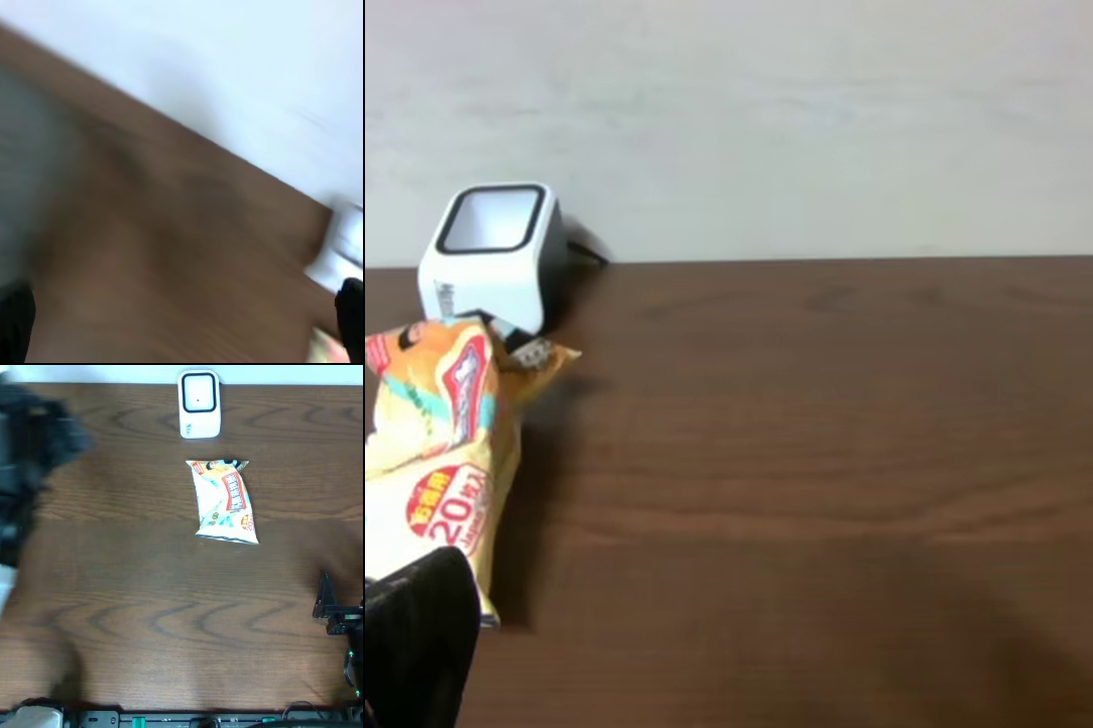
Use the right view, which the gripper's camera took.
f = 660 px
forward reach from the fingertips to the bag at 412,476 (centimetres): 16.0
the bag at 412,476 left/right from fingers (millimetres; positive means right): -166
